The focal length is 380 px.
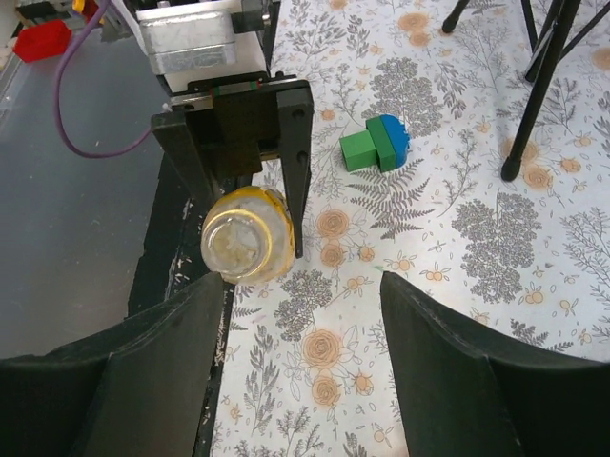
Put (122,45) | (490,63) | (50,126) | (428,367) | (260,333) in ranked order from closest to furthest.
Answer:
(428,367) < (260,333) < (490,63) < (50,126) < (122,45)

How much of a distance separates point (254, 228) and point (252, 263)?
0.056 ft

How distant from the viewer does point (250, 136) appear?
0.863 ft

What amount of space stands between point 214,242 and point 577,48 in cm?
56.8

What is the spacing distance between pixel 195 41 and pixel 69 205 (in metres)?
0.513

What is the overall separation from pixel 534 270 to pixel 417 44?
14.58 inches

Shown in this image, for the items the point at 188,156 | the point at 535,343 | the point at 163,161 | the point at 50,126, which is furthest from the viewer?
the point at 50,126

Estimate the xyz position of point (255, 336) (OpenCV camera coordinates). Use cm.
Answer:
(-5.5, 11.6, 41.6)

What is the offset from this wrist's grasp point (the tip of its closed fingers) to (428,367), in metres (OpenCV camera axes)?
(0.032, 0.014, -0.056)

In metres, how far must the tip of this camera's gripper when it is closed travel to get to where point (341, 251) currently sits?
0.291

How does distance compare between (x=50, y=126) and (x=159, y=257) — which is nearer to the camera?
(x=159, y=257)

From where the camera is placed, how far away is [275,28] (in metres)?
0.645

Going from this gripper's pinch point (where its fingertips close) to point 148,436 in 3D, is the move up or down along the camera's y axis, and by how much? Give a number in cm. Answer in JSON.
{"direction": "down", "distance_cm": 2.5}

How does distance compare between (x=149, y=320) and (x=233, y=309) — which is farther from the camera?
(x=233, y=309)

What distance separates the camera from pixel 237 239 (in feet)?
0.556

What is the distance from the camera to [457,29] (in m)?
0.549

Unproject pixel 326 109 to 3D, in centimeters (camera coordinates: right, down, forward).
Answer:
(3.0, -17.6, 53.7)

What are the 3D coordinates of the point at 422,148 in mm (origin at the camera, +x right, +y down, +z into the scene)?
(149, -107, 474)

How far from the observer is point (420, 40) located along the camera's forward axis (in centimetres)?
55.6

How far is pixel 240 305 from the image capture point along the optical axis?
43.6 cm

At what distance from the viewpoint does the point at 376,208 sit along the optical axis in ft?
1.482

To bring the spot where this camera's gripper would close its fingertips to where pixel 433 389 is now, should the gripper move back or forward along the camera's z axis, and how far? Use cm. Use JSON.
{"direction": "back", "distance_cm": 5.9}

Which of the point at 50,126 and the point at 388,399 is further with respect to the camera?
the point at 50,126

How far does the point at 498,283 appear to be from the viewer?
38.3 cm

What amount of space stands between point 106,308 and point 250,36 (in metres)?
0.410

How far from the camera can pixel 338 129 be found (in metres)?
0.517

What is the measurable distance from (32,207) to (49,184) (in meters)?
0.044
